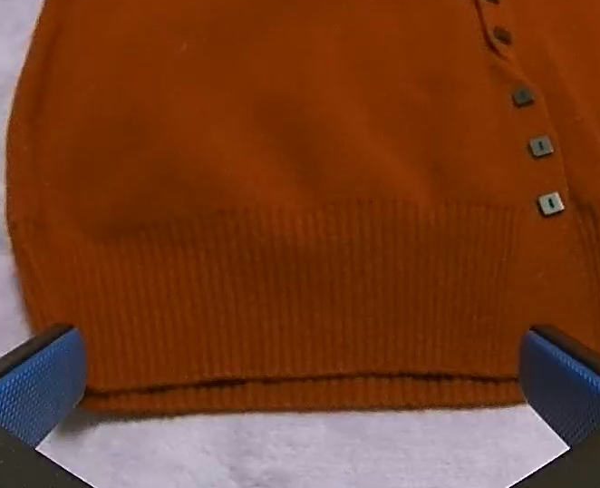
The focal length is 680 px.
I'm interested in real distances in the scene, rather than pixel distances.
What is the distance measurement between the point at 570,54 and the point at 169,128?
197 mm

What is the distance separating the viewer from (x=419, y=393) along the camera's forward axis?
24.9 centimetres

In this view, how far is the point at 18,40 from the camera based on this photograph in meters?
0.323

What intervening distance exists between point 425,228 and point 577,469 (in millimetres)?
192

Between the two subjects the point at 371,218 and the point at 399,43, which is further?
the point at 399,43

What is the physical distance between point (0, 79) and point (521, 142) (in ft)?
0.824

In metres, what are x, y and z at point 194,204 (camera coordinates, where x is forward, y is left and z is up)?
(0.267, 0.042, 0.015)

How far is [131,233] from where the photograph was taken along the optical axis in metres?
0.264

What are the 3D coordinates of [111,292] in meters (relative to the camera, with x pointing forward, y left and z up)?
(0.255, 0.072, -0.020)

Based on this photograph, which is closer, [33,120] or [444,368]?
[444,368]

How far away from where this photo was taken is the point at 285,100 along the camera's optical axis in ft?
0.954

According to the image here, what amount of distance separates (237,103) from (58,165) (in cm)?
8.3

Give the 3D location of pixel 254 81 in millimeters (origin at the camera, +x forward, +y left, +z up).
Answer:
(296, 20, 72)

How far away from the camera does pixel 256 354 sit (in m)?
0.250

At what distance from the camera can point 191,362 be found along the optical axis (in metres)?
0.249

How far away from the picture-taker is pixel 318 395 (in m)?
0.248

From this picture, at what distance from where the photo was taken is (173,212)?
0.874 feet

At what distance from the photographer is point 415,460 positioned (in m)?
0.240

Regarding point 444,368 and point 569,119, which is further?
point 569,119

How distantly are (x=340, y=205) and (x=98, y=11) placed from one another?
0.542 feet

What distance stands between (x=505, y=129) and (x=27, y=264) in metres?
0.205
